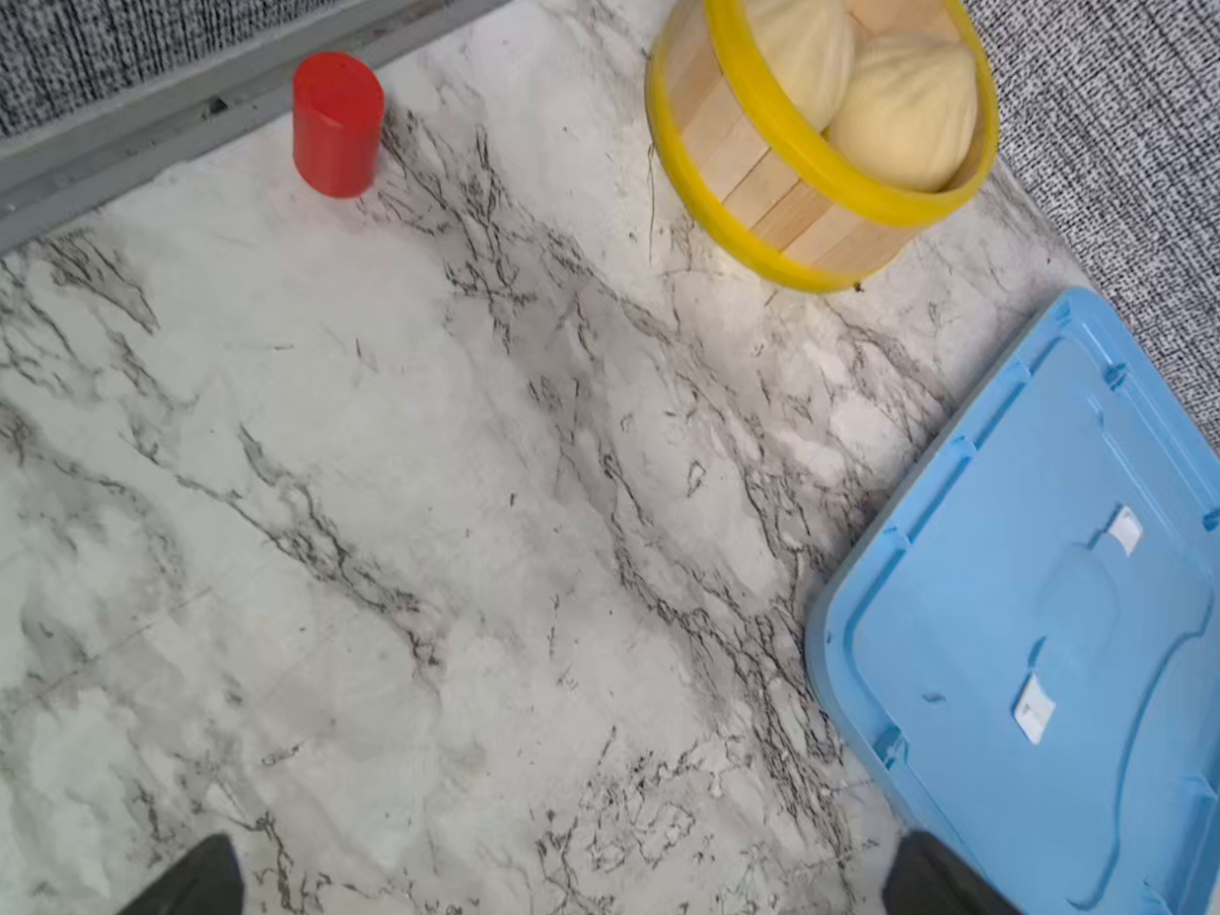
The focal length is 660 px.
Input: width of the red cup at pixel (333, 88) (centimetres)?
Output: 3.0 centimetres.
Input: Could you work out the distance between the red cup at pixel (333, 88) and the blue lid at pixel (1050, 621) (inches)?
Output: 15.7 inches.
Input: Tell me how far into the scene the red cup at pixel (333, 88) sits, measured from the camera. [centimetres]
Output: 22.4 centimetres.
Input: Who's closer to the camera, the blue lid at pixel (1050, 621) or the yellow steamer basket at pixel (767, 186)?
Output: The yellow steamer basket.
